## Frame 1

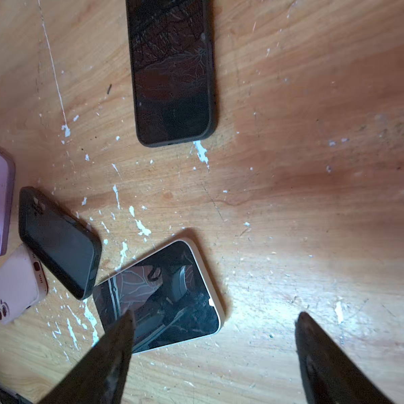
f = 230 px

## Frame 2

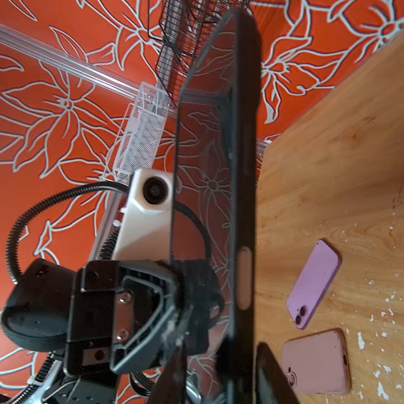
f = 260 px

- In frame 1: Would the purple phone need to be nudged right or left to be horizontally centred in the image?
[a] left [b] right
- b
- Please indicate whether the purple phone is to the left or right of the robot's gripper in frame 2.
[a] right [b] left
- a
